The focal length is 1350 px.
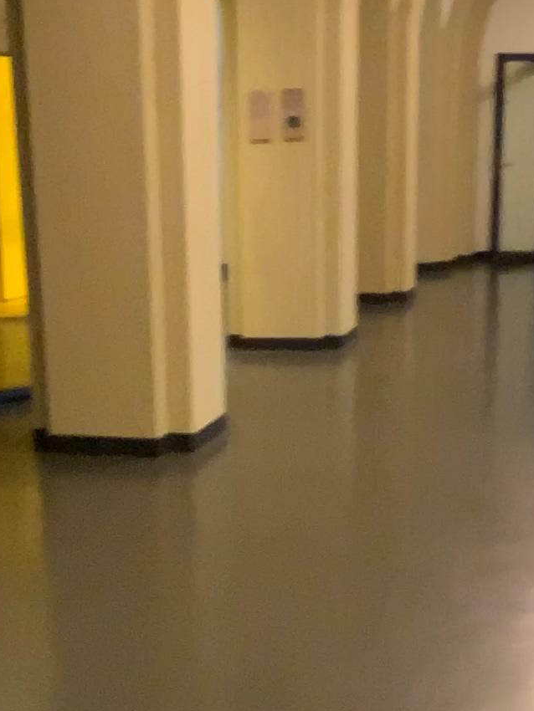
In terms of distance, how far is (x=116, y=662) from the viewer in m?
3.67

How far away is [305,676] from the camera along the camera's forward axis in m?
3.57

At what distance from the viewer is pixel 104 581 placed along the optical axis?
4355 mm

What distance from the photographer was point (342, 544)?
470 cm

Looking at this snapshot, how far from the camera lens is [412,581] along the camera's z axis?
4.30m

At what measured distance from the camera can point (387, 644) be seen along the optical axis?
3782 mm
